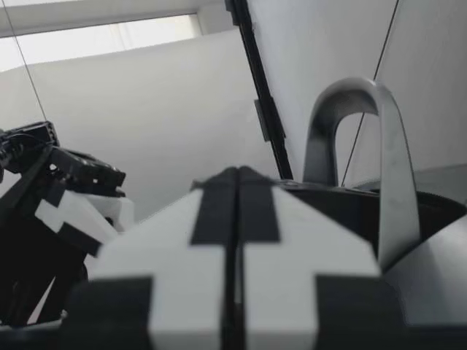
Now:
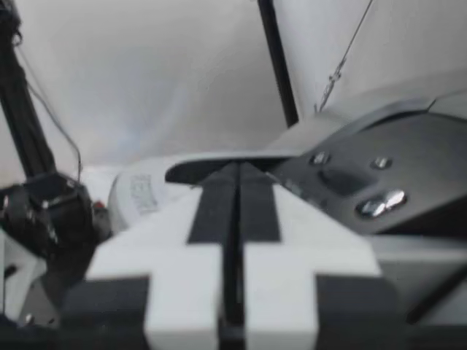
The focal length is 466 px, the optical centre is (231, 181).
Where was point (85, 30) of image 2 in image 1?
[129, 173]
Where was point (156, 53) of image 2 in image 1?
[187, 192]
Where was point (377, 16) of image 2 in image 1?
[365, 152]
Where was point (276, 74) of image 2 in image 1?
hidden
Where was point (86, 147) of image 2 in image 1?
hidden
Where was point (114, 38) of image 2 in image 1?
[152, 179]
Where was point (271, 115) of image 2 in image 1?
hidden
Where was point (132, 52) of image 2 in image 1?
[166, 191]
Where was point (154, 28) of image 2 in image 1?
[186, 171]
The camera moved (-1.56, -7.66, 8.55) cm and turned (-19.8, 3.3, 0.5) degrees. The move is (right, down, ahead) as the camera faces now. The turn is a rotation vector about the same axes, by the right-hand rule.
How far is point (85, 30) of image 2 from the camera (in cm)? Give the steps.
In image 1: (129, 173)
Lens distortion: small
With the camera's turn undone = (129, 173) rotated by (19.8, -3.3, -0.5) degrees = (91, 4)
Shift in y = 4 - 30 = -26 px
Pixels from centre = 4 - 181 = -177 px
Depth = (focal length × move down - pixels from centre × move ahead) / shift = (466 × (-7.66) - (-177) × 8.55) / (-26) = (-3569.56 - (-1513.35)) / (-26) = -2056.21 / (-26) = 79.1 cm
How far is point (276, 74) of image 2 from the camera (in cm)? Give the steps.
In image 1: hidden, so can't triangulate
Depth ≈ 78.1 cm
